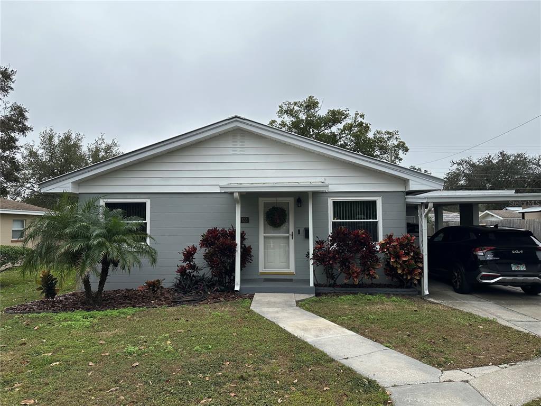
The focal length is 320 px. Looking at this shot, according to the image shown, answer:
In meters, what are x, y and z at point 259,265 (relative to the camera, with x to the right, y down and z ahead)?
(-0.29, 1.64, 8.45)

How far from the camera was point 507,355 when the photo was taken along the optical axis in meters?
4.02

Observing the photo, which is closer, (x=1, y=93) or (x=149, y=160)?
(x=149, y=160)

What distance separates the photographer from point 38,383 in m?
3.29

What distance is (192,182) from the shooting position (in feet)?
28.2

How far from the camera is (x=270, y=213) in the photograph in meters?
8.48

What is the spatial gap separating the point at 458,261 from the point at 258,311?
5.14 metres

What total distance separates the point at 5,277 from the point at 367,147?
2376 centimetres

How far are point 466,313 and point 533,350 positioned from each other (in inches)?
69.2

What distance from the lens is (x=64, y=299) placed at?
735 centimetres

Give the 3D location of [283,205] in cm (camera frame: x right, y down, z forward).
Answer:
(35, 8, 862)

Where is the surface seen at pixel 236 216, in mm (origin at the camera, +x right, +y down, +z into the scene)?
(-833, 329, 7840)

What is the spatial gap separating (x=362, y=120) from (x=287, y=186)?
21404 mm

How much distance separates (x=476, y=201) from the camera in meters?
7.48

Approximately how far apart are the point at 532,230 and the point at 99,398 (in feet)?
51.7

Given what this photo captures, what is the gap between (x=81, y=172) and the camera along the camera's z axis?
322 inches

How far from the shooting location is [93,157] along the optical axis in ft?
92.8

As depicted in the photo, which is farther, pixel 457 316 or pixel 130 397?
pixel 457 316

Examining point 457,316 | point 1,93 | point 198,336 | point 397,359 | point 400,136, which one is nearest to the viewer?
point 397,359

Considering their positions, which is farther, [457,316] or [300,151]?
[300,151]

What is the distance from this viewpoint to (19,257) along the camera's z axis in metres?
11.6

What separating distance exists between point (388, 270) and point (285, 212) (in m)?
2.92

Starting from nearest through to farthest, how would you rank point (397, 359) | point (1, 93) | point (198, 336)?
point (397, 359), point (198, 336), point (1, 93)
